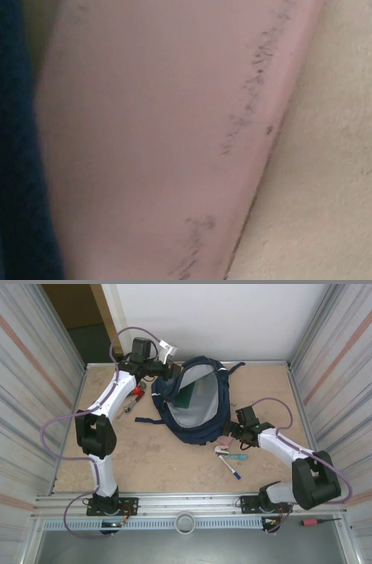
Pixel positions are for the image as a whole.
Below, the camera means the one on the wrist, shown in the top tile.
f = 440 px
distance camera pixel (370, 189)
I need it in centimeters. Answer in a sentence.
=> The camera sees pixel (370, 189) at a depth of 12.6 cm.
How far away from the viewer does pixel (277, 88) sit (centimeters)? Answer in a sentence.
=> Relative to the camera, pixel (277, 88) sits at a depth of 10.8 cm.
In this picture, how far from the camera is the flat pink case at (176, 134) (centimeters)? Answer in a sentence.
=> The camera depth at the flat pink case at (176, 134) is 11.5 cm.
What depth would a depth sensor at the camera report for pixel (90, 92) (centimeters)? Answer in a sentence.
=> Measured from the camera, pixel (90, 92) is 12.3 cm away.
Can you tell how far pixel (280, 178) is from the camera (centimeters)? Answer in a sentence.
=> Relative to the camera, pixel (280, 178) sits at a depth of 13.4 cm.
